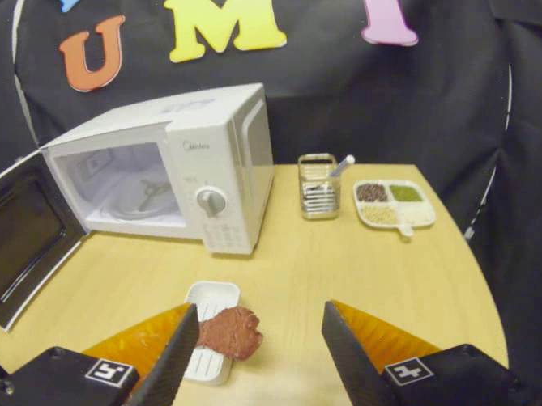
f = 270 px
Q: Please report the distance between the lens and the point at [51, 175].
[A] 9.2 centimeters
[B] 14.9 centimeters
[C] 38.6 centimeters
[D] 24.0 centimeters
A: [C]
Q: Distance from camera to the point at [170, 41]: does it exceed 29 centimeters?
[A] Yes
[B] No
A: [A]
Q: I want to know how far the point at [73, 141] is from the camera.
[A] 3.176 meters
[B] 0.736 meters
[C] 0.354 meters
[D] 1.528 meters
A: [C]
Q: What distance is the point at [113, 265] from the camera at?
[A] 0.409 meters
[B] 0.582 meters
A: [A]
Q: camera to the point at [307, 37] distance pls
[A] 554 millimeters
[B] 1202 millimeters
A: [A]
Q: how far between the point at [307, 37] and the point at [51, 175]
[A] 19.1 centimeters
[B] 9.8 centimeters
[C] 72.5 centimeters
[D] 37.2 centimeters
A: [C]
